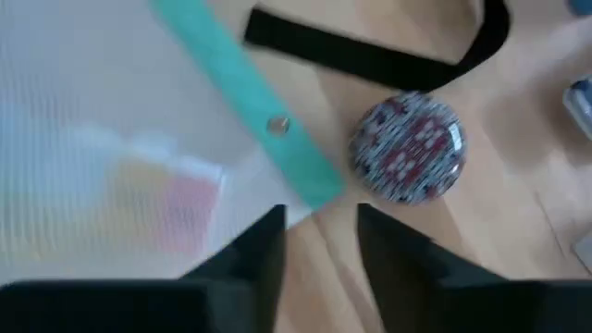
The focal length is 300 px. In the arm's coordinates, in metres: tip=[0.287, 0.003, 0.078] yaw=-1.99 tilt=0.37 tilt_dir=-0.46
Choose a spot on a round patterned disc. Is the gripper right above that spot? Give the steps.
Round patterned disc: at (410, 146)
Going straight down, the gripper lands at: (310, 197)
Offset right in the image: about 0.054 m
Offset up in the image: about 0.031 m
Image right, in the arm's axes = (cos(yaw), sin(yaw)) = (cos(-1.99), sin(-1.99)) = (-0.407, -0.913)
Image up, in the arm's axes = (-sin(yaw), cos(yaw)) = (0.913, -0.407)
Move = offset right * image right + offset up * image up = 0.054 * (-0.407, -0.913) + 0.031 * (0.913, -0.407) = (0.006, -0.062) m
Goal = tip + move = (0.287, 0.003) + (0.006, -0.062) = (0.293, -0.059) m
Length of the move = sqrt(0.006^2 + (-0.062)^2) = 0.062 m
Lined up (within 0.02 m)? 0.062 >= 0.02, so no
